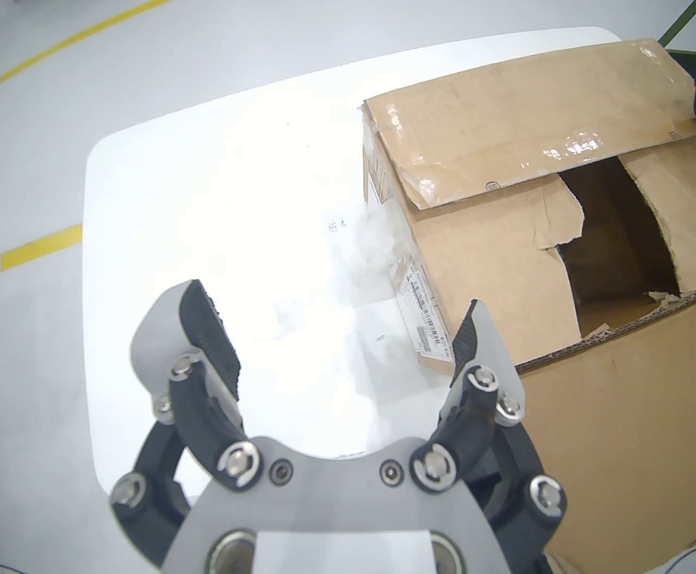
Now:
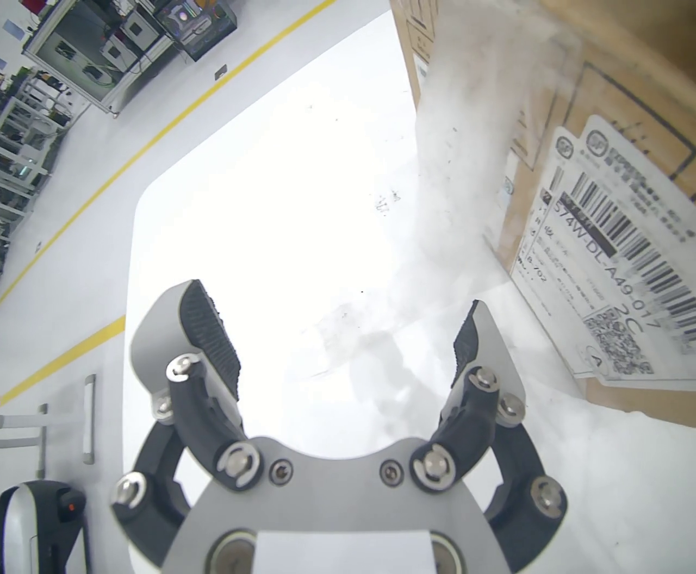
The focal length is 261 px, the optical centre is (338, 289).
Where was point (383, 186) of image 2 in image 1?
[332, 217]
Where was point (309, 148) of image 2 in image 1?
[280, 166]
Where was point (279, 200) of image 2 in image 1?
[250, 203]
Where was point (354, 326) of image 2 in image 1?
[301, 311]
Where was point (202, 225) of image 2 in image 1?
[169, 203]
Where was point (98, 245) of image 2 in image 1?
out of view
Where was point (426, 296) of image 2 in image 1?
[349, 298]
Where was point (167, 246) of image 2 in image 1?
[126, 213]
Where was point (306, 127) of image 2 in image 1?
[279, 146]
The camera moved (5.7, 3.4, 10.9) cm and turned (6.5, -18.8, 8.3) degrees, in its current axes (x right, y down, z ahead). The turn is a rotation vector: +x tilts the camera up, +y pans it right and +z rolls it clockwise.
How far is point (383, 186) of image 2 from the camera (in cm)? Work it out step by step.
Match in image 1: (332, 217)
Lens distortion: small
With the camera's turn undone = (332, 217) rotated by (-6.5, 18.8, -8.3) degrees = (410, 241)
Shift in y = 241 - 186 = 55 px
Pixels from centre = 241 - 289 = -48 px
Depth = (focal length · move down - pixels from centre · move ahead) / shift = (261 · 3.4 - (-48) · 10.9) / 55 = (887.4 - (-523.2)) / 55 = 1410.6 / 55 = 25.6 cm
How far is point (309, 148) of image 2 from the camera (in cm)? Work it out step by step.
Match in image 1: (280, 166)
Lens distortion: small
With the camera's turn undone = (280, 166) rotated by (-6.5, 18.8, -8.3) degrees = (353, 206)
Shift in y = 206 - 148 = 58 px
Pixels from centre = 206 - 289 = -83 px
Depth = (focal length · move down - pixels from centre · move ahead) / shift = (261 · 3.4 - (-83) · 10.9) / 58 = (887.4 - (-904.7)) / 58 = 1792.1 / 58 = 30.9 cm
